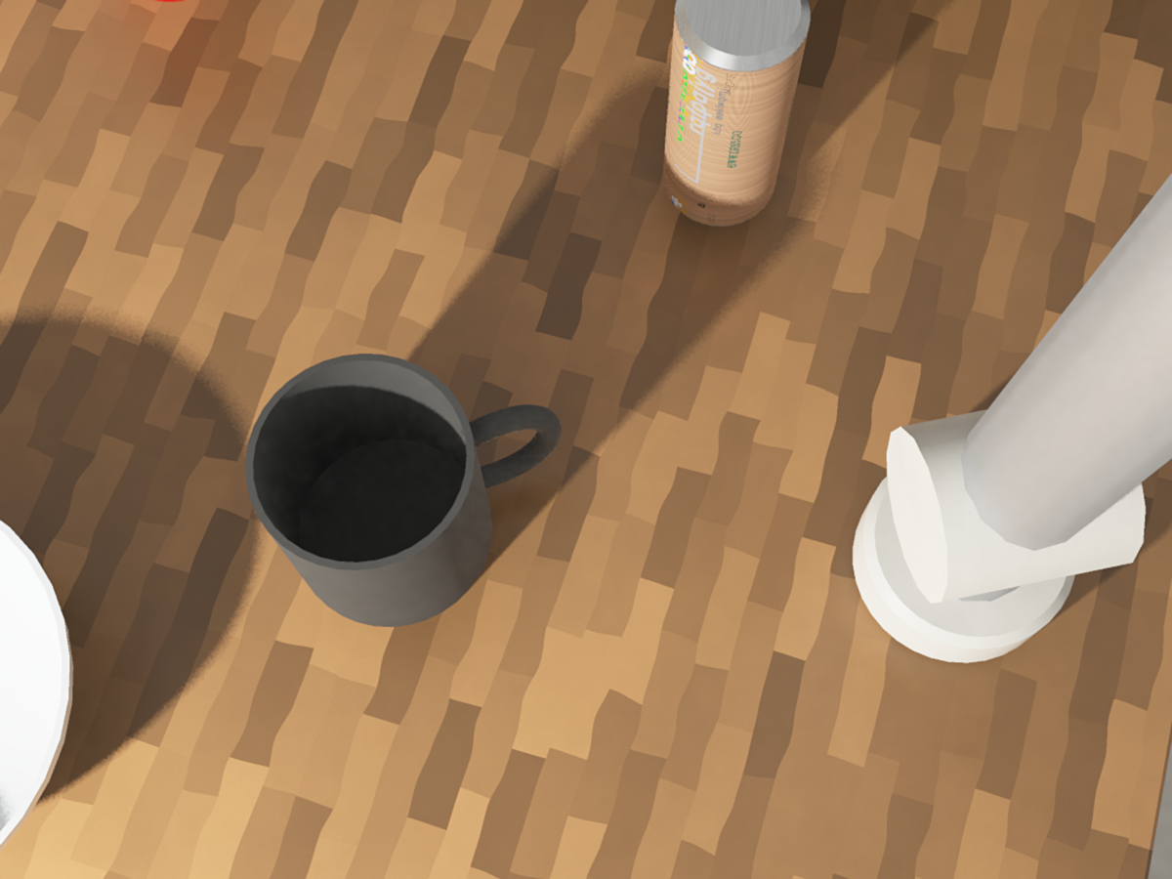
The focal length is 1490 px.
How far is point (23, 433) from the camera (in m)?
0.666
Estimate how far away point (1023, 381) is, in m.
0.447
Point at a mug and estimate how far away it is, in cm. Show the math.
Location: (383, 484)
Edges: (312, 590), (438, 379)
Span in pixels = √((438 - 312)² + (590 - 379)²) = 246 px
True span ≈ 9.9 cm
Distance = focal length × true span / span in pixels = 1490 × 9.9 / 246 = 60.0 cm
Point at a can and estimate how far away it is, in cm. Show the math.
Location: (731, 104)
Edges: (668, 106), (789, 115)
Span in pixels = √((789 - 668)² + (115 - 106)²) = 121 px
True span ≈ 5.1 cm
Distance = focal length × true span / span in pixels = 1490 × 5.1 / 121 = 62.8 cm
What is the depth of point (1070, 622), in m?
0.631
